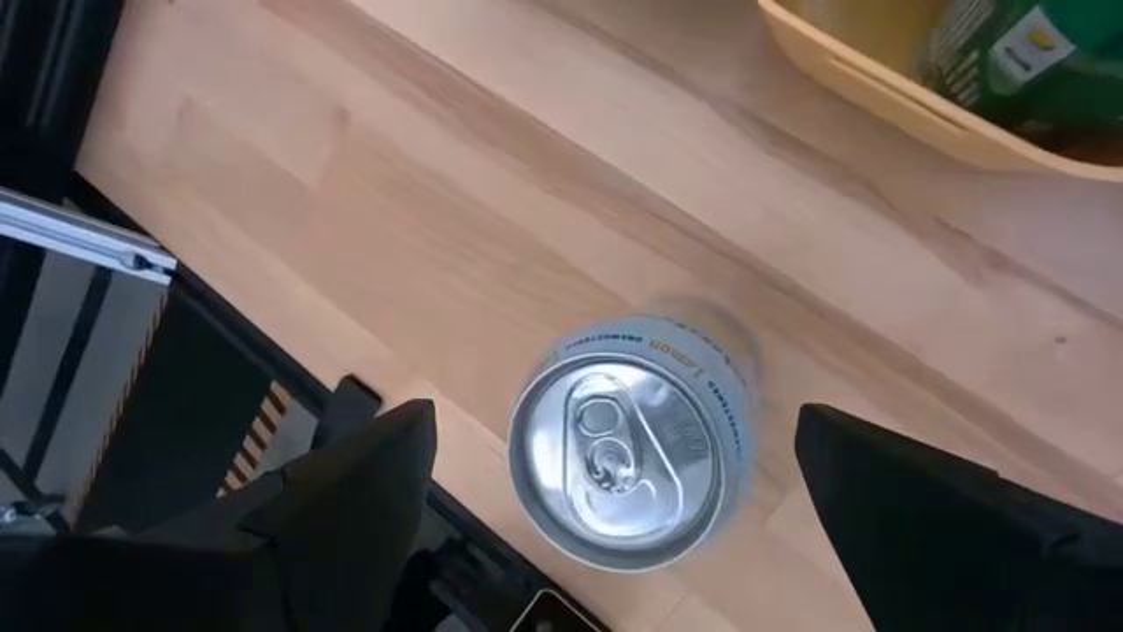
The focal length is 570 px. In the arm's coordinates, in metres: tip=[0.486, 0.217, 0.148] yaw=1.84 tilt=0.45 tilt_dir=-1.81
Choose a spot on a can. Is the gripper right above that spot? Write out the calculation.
Can: pixel (629, 439)
Going straight down, the gripper lands at: (641, 394)
Offset right in the picture: about -0.003 m
Offset up in the picture: about -0.011 m
Picture right, in the arm's axes = (cos(yaw), sin(yaw)) = (cos(1.84), sin(1.84)) = (-0.266, 0.964)
Picture up, in the arm's axes = (-sin(yaw), cos(yaw)) = (-0.964, -0.266)
Move = offset right * picture right + offset up * picture up = -0.003 * (-0.266, 0.964) + (-0.011) * (-0.964, -0.266) = (0.011, 0.000) m
Target = tip + move = (0.486, 0.217) + (0.011, 0.000) = (0.497, 0.217) m
Length of the move = sqrt(0.011^2 + 0.000^2) = 0.011 m
Lined up (within 0.02 m)? 0.011 < 0.02, so yes
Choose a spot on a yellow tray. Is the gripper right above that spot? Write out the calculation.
Yellow tray: pixel (860, 58)
Going straight down, the gripper lands at: (641, 394)
Offset right in the picture: about 0.041 m
Offset up in the picture: about 0.079 m
Picture right, in the arm's axes = (cos(yaw), sin(yaw)) = (cos(1.84), sin(1.84)) = (-0.266, 0.964)
Picture up, in the arm's axes = (-sin(yaw), cos(yaw)) = (-0.964, -0.266)
Move = offset right * picture right + offset up * picture up = 0.041 * (-0.266, 0.964) + 0.079 * (-0.964, -0.266) = (-0.087, 0.019) m
Target = tip + move = (0.486, 0.217) + (-0.087, 0.019) = (0.399, 0.236) m
Length of the move = sqrt((-0.087)^2 + 0.019^2) = 0.089 m
Lined up (within 0.02 m)? 0.089 >= 0.02, so no
